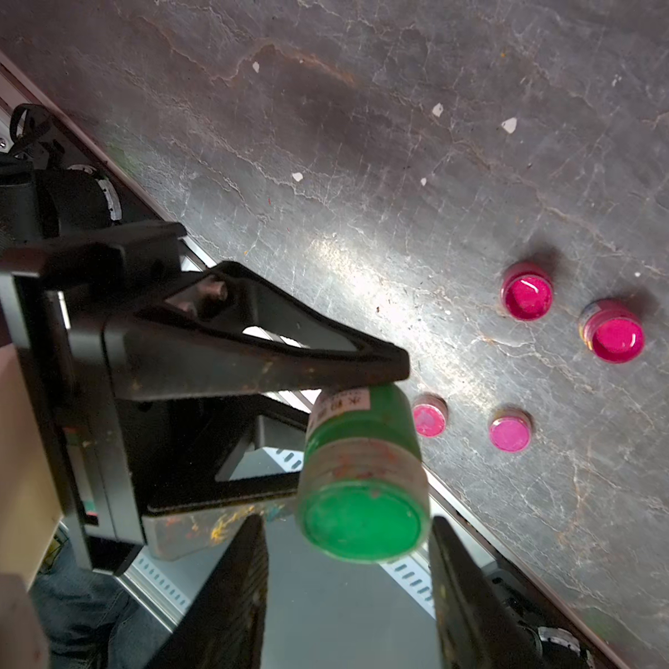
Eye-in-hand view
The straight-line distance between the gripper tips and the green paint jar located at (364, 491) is 2 centimetres.
